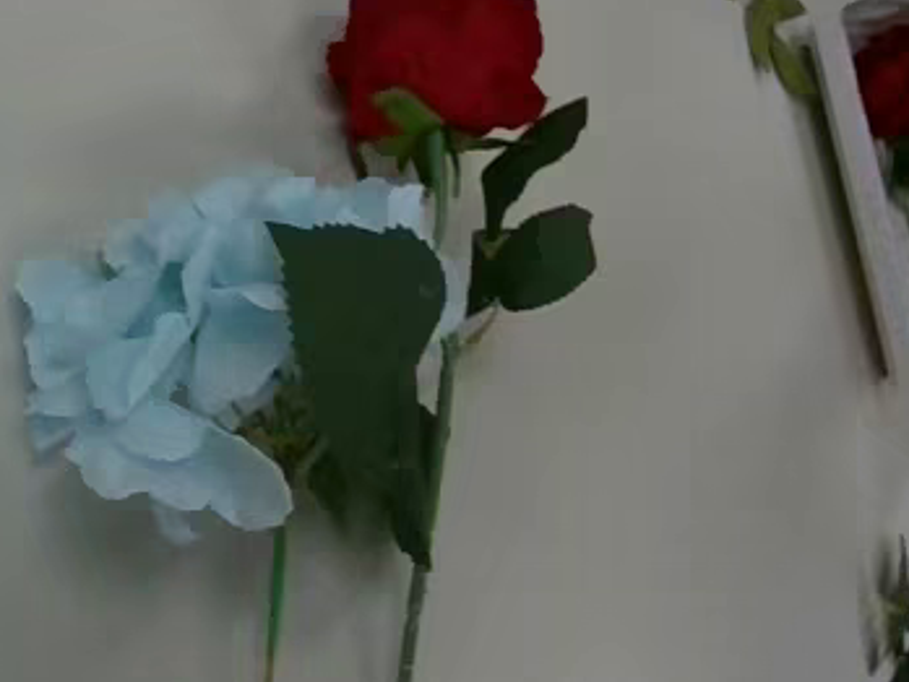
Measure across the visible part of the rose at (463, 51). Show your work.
Actual size ~ 8.4 cm
Endpoints: (326, 62), (541, 46)
Apparent size = sqrt((541 - 326)**2 + (62 - 46)**2) = 216 px
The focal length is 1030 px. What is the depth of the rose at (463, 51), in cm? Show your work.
Depth = focal length * actual size / apparent size = 1030 * 8.4 / 216 = 40.1 cm
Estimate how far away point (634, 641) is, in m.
0.52
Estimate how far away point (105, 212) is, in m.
0.33
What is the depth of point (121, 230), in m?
0.33
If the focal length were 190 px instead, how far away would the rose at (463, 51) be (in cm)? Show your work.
Depth = focal length * actual size / apparent size = 190 * 8.4 / 216 = 7.4 cm
